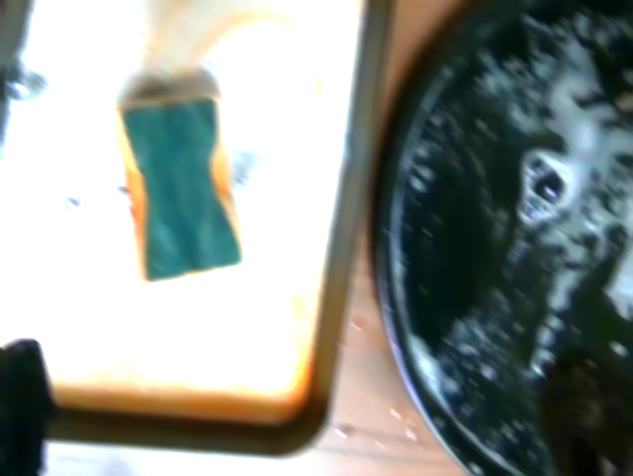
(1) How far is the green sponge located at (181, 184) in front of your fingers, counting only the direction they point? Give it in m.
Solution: Approximately 0.195 meters
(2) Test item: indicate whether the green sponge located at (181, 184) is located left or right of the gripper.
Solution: Left
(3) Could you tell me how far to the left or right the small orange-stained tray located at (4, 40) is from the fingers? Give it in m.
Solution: Left: 0.144 meters
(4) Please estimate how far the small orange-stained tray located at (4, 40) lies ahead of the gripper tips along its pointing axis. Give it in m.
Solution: Approximately 0.228 meters
